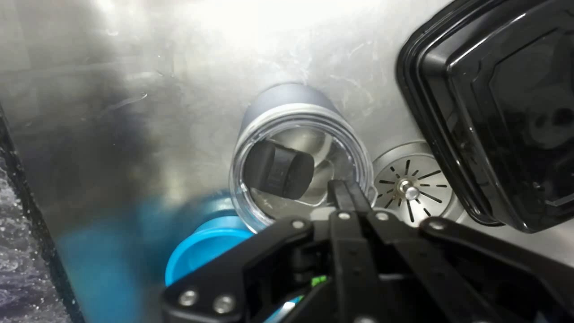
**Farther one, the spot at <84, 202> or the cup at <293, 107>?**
The spot at <84, 202>.

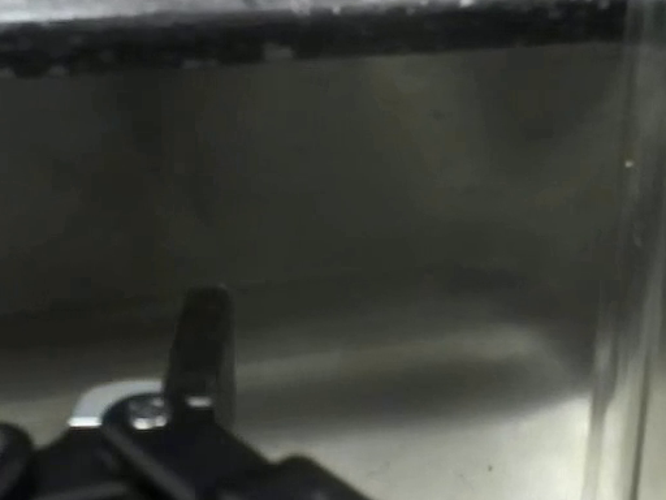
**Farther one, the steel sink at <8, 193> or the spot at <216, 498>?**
The steel sink at <8, 193>.

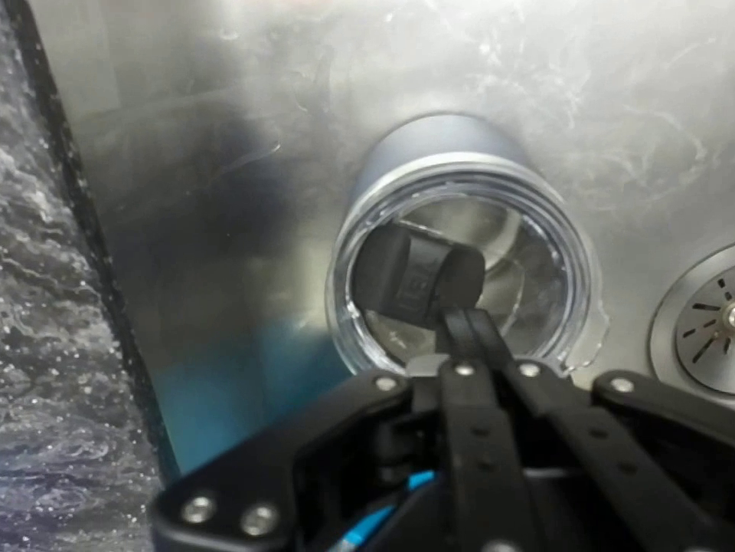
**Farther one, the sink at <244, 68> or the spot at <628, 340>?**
The spot at <628, 340>.

